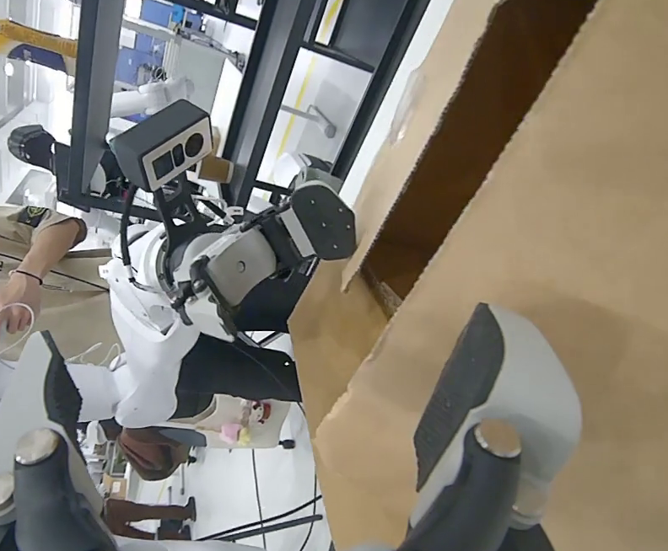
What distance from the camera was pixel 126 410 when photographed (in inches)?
21.41

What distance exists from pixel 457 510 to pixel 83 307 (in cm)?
90.7

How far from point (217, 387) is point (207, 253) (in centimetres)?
70.4

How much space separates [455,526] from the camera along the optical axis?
64mm

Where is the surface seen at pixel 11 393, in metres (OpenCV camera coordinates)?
(-0.073, 0.027, 0.082)

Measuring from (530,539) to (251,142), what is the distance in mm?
818

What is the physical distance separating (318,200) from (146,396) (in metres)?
0.423

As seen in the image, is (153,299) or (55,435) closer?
(55,435)

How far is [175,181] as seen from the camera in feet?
1.093

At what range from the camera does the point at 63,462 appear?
68mm

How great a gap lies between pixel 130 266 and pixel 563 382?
15.62 inches

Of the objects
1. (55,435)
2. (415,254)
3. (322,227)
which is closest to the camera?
(55,435)

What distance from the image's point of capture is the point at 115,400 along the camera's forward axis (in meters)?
0.545

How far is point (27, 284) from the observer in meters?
0.732

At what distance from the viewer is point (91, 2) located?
22.70 inches

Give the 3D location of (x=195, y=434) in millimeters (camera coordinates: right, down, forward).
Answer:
(-459, 532, 1296)

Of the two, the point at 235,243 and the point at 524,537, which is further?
the point at 235,243

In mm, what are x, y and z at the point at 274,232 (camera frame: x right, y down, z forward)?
(-46, -31, 309)

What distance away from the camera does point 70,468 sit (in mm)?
69

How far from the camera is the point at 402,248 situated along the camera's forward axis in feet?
1.284

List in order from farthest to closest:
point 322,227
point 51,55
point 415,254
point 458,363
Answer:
point 51,55 > point 415,254 > point 322,227 > point 458,363

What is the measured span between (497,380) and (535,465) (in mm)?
17
